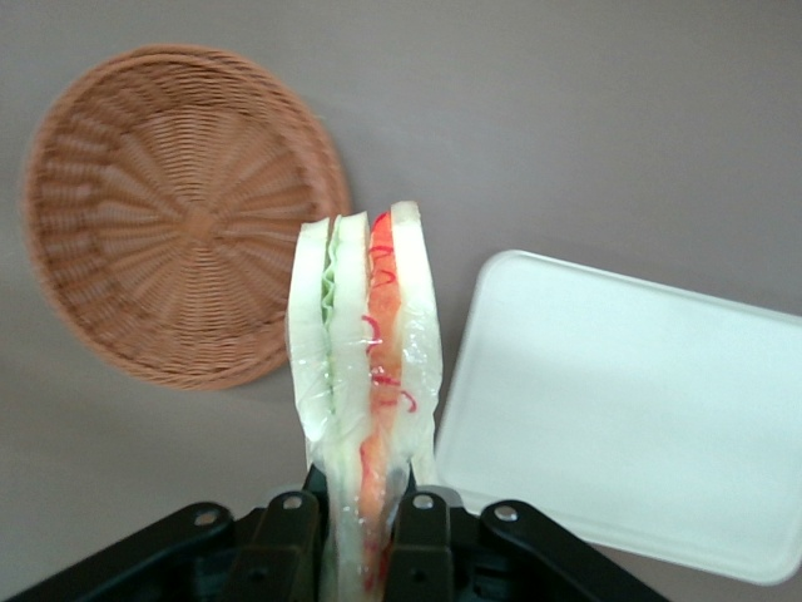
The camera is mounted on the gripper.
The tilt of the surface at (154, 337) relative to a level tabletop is 51 deg.
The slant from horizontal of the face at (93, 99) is 56 deg.
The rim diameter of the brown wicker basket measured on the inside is 26.9 cm.
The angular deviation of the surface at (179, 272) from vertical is 89 deg.
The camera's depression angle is 81 deg.
